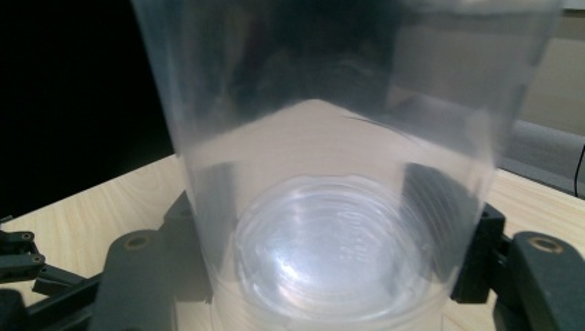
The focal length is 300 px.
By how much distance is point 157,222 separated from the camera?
13.66 inches

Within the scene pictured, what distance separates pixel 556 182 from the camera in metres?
1.305

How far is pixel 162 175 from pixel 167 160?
0.041 metres

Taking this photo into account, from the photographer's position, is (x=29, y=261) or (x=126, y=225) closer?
(x=29, y=261)

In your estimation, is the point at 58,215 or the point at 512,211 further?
the point at 58,215

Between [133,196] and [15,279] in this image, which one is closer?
[15,279]

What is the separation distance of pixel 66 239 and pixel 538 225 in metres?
0.507

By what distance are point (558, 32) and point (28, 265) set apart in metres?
1.641

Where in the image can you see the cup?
[338,171]

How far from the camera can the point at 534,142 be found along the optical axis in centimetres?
138.9

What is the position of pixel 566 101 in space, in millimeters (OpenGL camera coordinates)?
(1098, 255, -1192)

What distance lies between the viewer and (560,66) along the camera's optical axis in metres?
1.174

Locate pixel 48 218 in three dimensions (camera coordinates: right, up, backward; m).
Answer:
(-0.301, -0.066, -0.369)

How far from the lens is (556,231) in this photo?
29.4 centimetres

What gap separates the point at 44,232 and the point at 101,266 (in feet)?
0.362

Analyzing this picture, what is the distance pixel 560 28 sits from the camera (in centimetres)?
114.0

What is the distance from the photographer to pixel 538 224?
303 mm

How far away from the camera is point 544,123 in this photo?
4.222 feet
